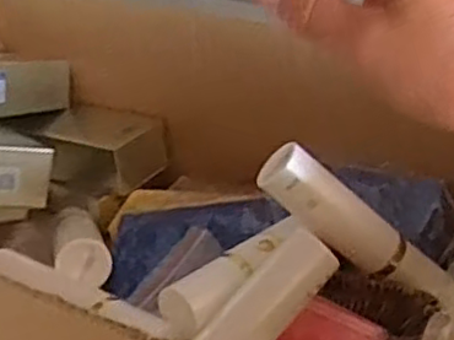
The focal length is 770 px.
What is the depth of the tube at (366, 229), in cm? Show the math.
Edge pixels: (272, 154), (440, 299)
True size ≈ 16.9 cm
Apparent size = √((440 − 272)² + (299 − 154)²) = 222 px
Distance = focal length × true size / apparent size = 770 × 16.9 / 222 = 58.6 cm
